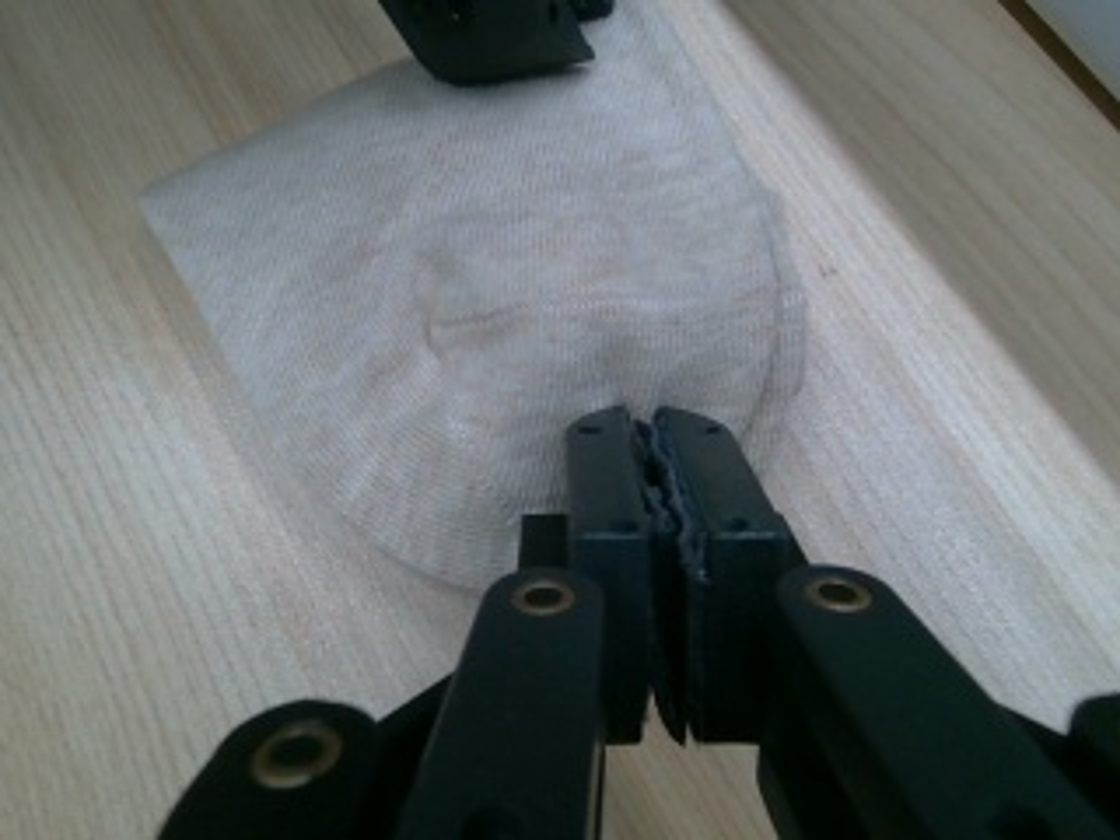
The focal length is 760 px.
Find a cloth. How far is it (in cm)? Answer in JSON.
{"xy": [481, 260], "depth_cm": 9.1}
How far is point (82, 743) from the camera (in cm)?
10.8
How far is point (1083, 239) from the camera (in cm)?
13.0
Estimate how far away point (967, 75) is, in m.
0.138
